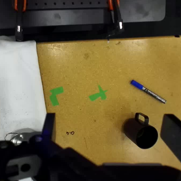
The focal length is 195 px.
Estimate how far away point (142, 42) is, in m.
0.685
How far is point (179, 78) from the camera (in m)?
0.745
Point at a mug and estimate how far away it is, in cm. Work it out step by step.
Location: (133, 128)
Opposite edges: (131, 118), (151, 146)
Apparent size = √((151 − 131)² + (146 − 118)²) = 34 px
True size ≈ 11.8 cm
Distance from the camera = focal length × true size ÷ apparent size = 195 × 11.8 ÷ 34 = 67.7 cm
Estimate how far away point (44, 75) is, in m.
0.655
